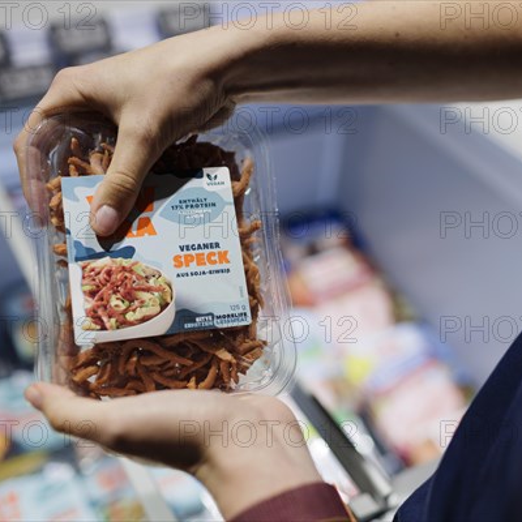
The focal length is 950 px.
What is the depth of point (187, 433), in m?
0.474
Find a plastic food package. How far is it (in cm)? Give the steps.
Pixel: (158, 268)
Edge pixels: (43, 122), (268, 393)
Apparent size = √((268 − 43)² + (393 − 122)²) = 352 px
Real size ≈ 19.7 cm
Depth = focal length × real size / apparent size = 950 × 19.7 / 352 = 53.2 cm
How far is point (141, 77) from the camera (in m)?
0.527
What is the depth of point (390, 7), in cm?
55.7
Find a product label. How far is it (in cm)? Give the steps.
Pixel: (157, 260)
Edge pixels: (69, 287), (238, 232)
Apparent size = √((238 − 69)² + (287 − 232)²) = 178 px
Real size ≈ 9.7 cm
Depth = focal length × real size / apparent size = 950 × 9.7 / 178 = 51.8 cm
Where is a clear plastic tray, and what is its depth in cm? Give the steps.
Pixel: (129, 359)
Edge pixels: (35, 129), (265, 393)
Apparent size = √((265 − 35)² + (393 − 129)²) = 350 px
Real size ≈ 20.3 cm
Depth = focal length × real size / apparent size = 950 × 20.3 / 350 = 55.1 cm
